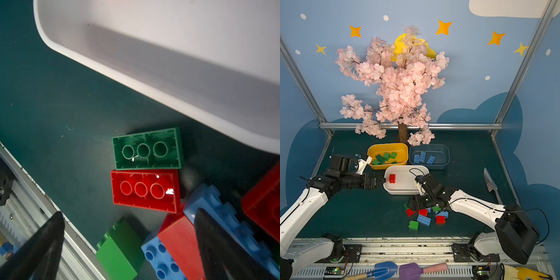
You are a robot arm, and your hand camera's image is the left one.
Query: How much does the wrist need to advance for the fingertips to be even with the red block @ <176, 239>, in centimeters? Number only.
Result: 1.2
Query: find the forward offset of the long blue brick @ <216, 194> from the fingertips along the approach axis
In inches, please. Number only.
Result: 1.0
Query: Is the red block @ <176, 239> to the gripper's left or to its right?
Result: right
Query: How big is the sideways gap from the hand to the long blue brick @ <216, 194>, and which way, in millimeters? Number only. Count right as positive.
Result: 73
